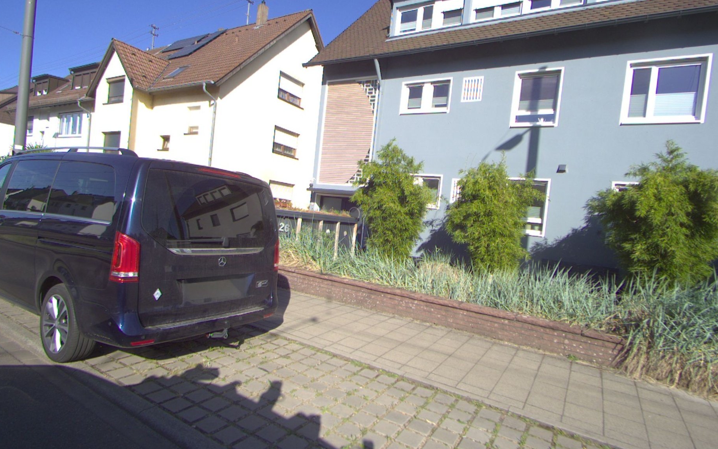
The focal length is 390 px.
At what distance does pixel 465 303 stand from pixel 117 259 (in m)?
4.63

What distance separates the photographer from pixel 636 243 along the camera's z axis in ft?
24.7

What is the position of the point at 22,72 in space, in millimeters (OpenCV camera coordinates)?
(-10825, -4703, 12549)

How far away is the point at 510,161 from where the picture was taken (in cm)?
1084

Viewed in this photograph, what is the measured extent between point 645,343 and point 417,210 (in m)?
6.13

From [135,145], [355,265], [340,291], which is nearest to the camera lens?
[340,291]

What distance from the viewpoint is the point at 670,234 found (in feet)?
23.1

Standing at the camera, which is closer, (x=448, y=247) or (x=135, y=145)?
(x=448, y=247)

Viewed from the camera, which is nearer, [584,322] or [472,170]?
[584,322]

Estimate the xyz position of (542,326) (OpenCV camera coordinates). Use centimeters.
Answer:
(233, 124, 485)

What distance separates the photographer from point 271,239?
14.0ft

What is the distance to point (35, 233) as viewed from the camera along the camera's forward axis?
361 centimetres

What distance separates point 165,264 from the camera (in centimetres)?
314

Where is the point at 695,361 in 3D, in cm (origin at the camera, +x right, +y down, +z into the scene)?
(342, 134, 388)

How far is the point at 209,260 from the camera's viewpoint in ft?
11.6

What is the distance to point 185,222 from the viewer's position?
3.27 metres

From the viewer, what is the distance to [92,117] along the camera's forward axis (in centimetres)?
2345

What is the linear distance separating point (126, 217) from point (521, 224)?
8074mm

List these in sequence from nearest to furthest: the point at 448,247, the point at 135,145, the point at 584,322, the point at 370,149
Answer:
the point at 584,322 < the point at 448,247 < the point at 370,149 < the point at 135,145

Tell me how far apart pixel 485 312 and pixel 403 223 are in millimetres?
4877

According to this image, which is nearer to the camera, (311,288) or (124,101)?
(311,288)

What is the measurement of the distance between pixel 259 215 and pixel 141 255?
4.14 ft

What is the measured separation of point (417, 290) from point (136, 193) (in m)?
4.32
